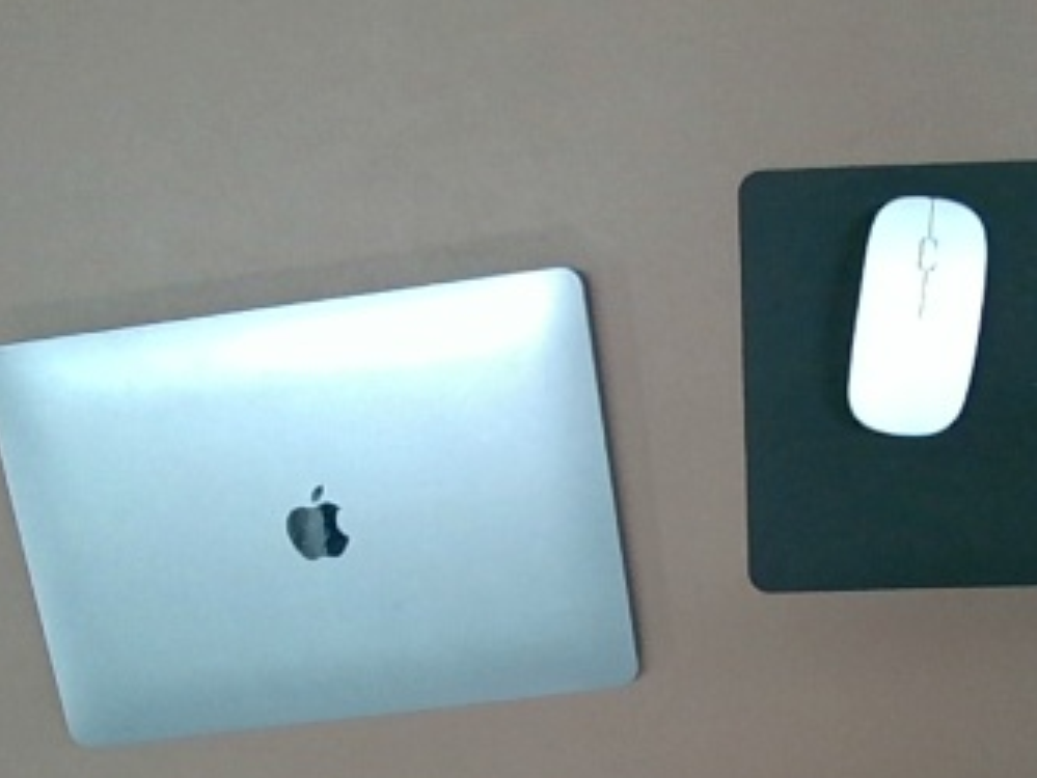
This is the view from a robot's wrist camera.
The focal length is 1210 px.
If you packed items into a bag while scanning the picture left to right, would the silver laptop go in after the mouse?

no

If I nudge the mouse closer to the silver laptop, which way does it travel in the photo, right or left?

left

